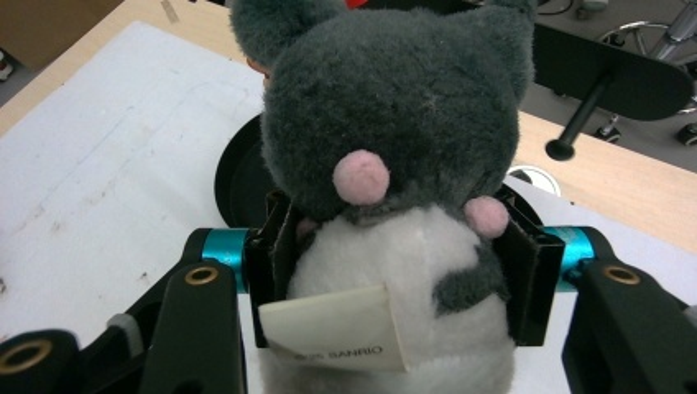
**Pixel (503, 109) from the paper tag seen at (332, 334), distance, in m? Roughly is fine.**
Approximately 0.05 meters

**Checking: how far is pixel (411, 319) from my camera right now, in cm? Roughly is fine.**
Approximately 6 centimeters

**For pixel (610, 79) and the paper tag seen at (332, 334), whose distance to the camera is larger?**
Pixel (610, 79)

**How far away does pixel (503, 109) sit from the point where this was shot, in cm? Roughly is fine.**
Approximately 7 centimeters

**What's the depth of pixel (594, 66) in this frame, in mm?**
Approximately 131 millimeters

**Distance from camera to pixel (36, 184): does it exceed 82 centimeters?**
No

